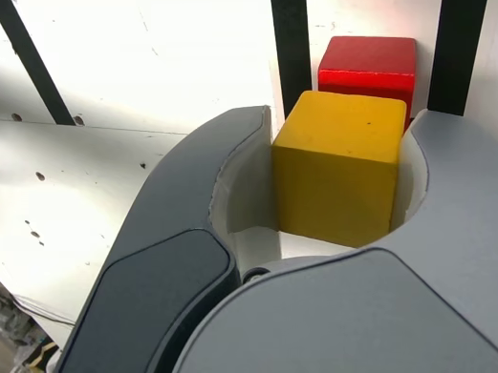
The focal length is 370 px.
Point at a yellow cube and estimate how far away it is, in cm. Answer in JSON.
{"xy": [344, 158], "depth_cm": 10.6}
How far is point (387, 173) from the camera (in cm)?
10.3
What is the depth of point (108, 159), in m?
0.300
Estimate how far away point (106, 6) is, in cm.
21.6
